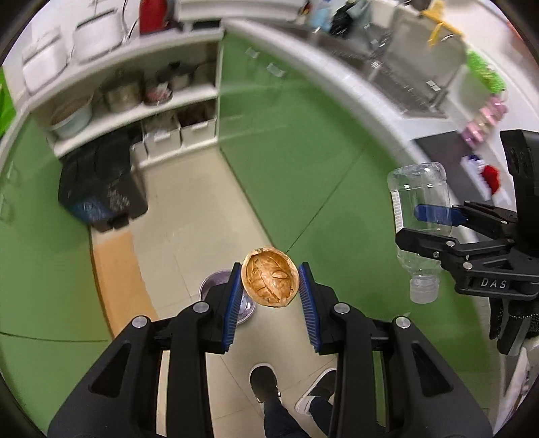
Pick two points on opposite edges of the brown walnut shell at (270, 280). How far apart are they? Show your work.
True size ≈ 3.5 cm
Endpoints: (270, 247), (270, 306)
Size in the image = 306 − 247 = 59 px
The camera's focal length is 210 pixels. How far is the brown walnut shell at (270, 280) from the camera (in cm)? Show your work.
Distance from the camera = focal length × true size ÷ size in the image = 210 × 3.5 ÷ 59 = 12.5 cm
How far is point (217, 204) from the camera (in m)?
1.089
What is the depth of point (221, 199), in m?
1.107
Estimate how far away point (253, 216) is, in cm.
109.2
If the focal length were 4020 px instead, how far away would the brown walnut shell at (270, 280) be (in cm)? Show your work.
Distance from the camera = focal length × true size ÷ size in the image = 4020 × 3.5 ÷ 59 = 238.5 cm
